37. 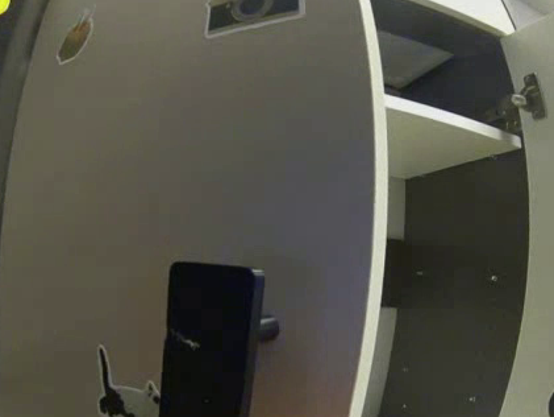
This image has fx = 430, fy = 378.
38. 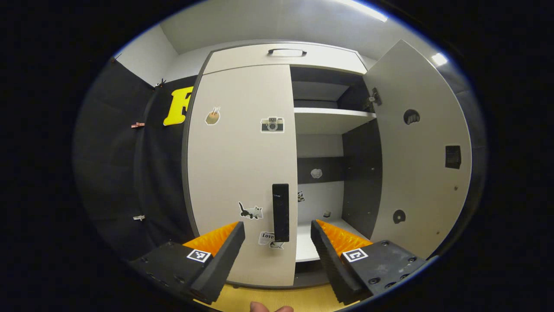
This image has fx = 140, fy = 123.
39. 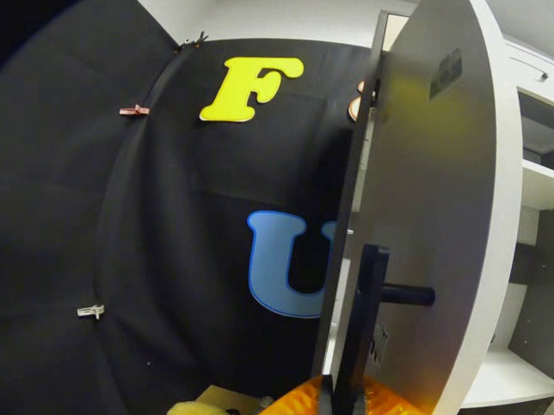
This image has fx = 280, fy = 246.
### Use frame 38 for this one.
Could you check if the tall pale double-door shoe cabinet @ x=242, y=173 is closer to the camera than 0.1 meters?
no

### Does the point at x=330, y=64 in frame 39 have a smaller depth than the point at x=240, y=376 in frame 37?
no

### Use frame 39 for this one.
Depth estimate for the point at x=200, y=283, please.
about 0.430 meters

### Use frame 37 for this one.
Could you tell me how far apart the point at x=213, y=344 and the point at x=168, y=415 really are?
about 0.030 meters

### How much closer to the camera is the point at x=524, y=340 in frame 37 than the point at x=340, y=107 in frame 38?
0.249 meters

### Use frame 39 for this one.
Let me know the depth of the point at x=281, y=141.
about 0.436 meters

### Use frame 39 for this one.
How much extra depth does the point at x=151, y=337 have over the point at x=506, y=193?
about 0.371 meters

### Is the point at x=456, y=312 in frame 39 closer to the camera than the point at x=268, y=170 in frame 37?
yes

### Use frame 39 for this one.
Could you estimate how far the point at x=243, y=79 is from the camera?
about 0.469 meters

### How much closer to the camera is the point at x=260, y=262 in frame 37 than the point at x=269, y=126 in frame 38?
0.139 meters

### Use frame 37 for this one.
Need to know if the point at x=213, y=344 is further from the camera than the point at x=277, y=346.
no

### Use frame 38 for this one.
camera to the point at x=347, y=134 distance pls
about 0.494 meters

